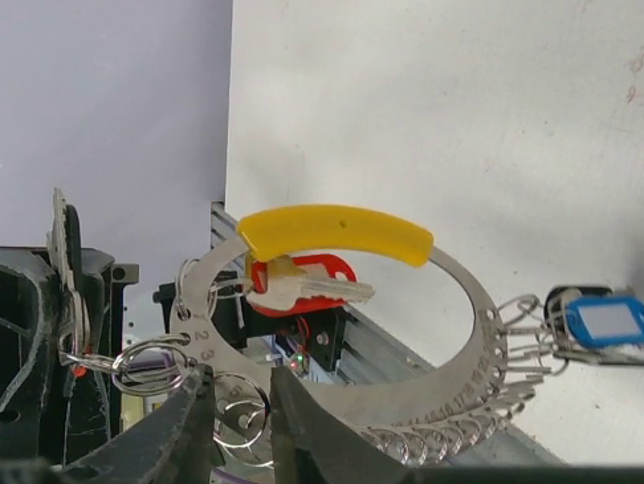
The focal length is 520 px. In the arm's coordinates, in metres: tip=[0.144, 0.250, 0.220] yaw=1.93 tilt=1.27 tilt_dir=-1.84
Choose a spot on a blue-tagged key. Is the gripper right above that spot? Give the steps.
Blue-tagged key: at (603, 321)
Where the gripper would land: (250, 371)
Offset right in the picture ≈ -0.006 m, ignoring height (the point only appears right of the landing spot because of the viewpoint)
Offset up in the picture ≈ -0.005 m, ignoring height (the point only appears above the landing spot because of the viewpoint)
Picture right, in the arm's axes = (cos(yaw), sin(yaw)) = (cos(1.93), sin(1.93)) = (-0.352, 0.936)
Picture up, in the arm's axes = (-sin(yaw), cos(yaw)) = (-0.936, -0.352)
Move = offset right * picture right + offset up * picture up = -0.006 * (-0.352, 0.936) + (-0.005) * (-0.936, -0.352) = (0.007, -0.004) m
New position = tip + move = (0.144, 0.250) + (0.007, -0.004) = (0.151, 0.246) m
Length of the move = sqrt(0.007^2 + (-0.004)^2) = 0.008 m
Lined up (within 0.02 m)? 0.008 < 0.02, so yes
